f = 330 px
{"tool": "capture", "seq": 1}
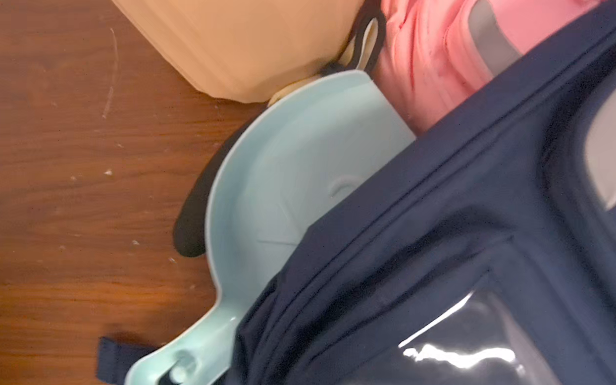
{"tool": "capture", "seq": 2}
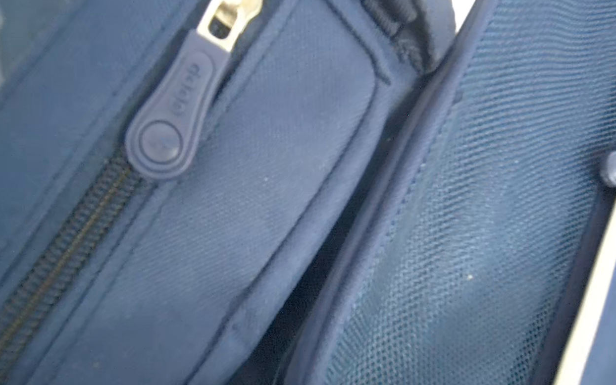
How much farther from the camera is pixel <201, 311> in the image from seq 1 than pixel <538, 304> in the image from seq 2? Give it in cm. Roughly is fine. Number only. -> 9
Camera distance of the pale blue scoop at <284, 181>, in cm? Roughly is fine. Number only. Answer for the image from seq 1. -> 19
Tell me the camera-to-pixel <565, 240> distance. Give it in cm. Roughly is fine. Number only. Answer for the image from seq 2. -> 13
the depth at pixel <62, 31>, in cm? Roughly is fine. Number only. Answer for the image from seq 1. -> 26
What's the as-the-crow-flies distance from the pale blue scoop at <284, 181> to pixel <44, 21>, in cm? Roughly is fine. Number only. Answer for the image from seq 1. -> 24
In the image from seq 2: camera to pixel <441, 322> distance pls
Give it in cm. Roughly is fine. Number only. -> 11
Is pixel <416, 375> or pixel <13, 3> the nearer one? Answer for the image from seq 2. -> pixel <13, 3>
